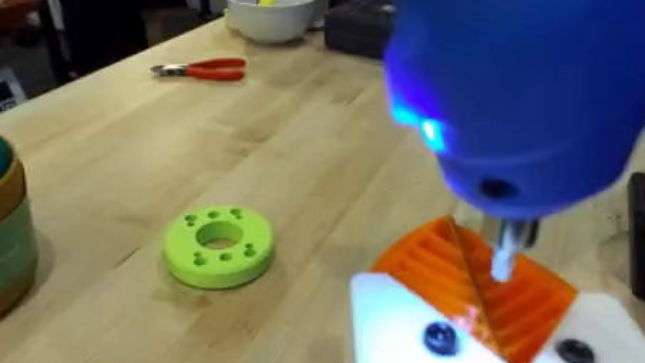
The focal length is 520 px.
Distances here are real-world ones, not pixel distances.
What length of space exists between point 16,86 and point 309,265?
5.073 ft

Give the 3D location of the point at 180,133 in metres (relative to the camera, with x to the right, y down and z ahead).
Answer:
(-0.166, -0.056, 0.610)

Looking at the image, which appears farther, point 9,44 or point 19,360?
point 9,44

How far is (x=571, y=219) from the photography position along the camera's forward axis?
489 mm

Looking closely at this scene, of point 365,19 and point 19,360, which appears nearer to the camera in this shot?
point 19,360

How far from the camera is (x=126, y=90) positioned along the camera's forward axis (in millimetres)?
707

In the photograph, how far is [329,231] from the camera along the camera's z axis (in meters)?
0.462

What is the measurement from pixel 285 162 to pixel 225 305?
21.3 cm

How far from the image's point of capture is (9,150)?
0.359 meters

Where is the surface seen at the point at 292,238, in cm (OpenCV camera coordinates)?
(-2.6, 5.0, 45.3)

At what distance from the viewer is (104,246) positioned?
0.436 meters

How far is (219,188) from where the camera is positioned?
1.687 feet

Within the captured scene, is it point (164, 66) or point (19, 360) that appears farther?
point (164, 66)

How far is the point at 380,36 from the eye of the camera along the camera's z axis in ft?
2.665

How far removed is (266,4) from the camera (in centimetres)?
81.1

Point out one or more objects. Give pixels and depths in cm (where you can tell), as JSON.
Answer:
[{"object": "white bowl", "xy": [269, 9], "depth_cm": 81.2}, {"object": "green ring", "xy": [219, 245]}]

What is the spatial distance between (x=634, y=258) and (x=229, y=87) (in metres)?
0.527

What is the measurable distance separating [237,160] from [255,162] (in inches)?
0.84
